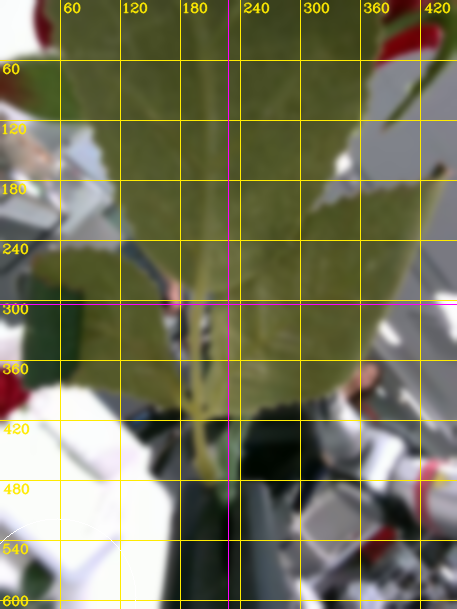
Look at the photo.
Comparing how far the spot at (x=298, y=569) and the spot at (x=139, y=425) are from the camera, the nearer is the spot at (x=139, y=425).
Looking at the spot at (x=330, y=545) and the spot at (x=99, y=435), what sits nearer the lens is the spot at (x=99, y=435).
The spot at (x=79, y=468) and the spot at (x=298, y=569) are twelve feet apart.
